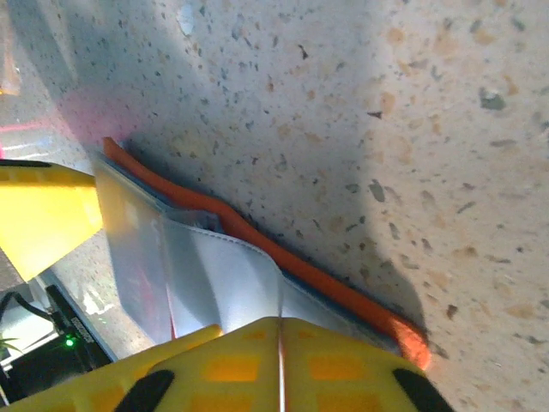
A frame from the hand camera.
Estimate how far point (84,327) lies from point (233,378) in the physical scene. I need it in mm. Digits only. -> 377
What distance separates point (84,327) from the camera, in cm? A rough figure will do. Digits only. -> 37
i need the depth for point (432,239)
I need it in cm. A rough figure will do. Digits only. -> 7
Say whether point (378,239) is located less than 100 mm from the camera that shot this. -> Yes
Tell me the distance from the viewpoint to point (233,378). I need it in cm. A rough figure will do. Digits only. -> 6
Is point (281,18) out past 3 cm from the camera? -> Yes
